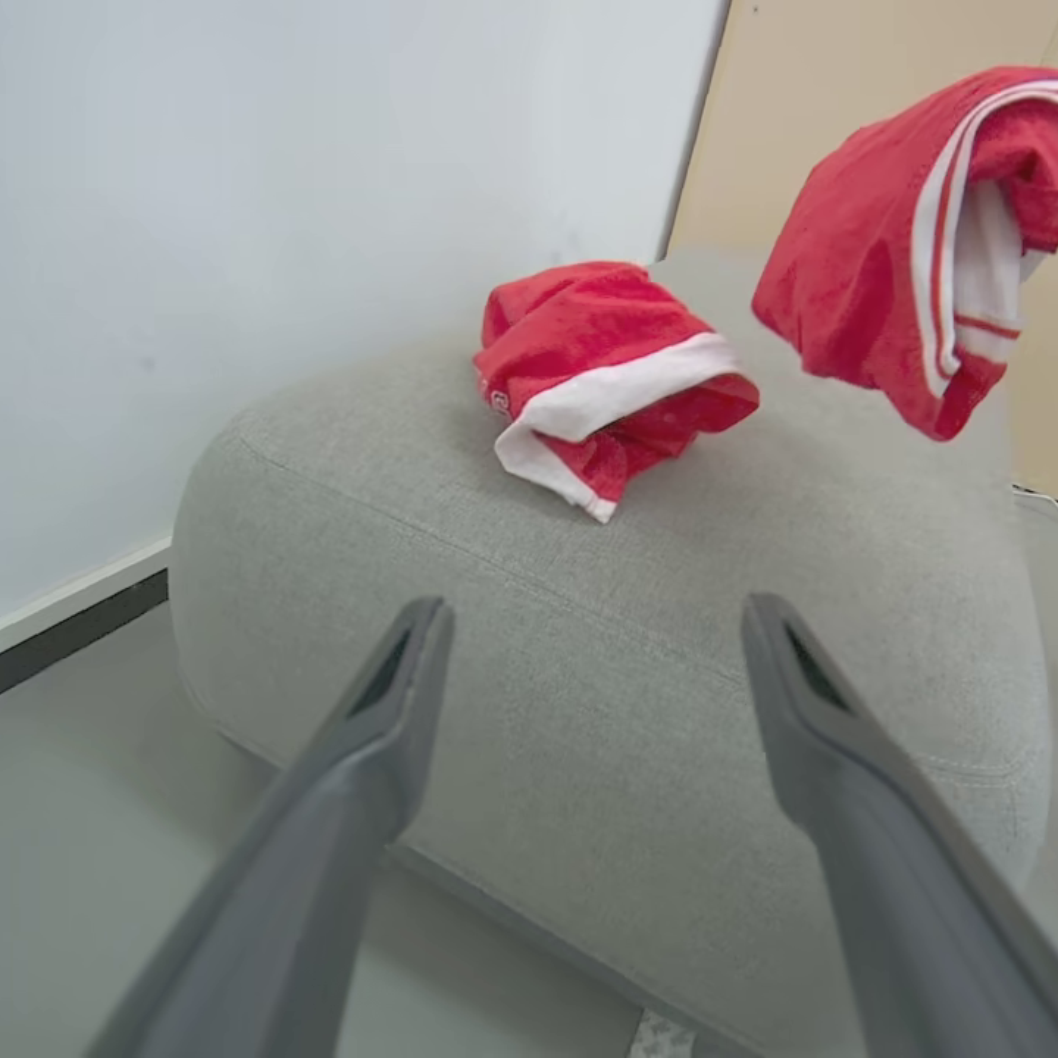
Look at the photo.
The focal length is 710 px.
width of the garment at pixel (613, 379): 135 mm
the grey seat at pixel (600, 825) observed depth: 390 mm
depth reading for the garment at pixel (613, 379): 380 mm
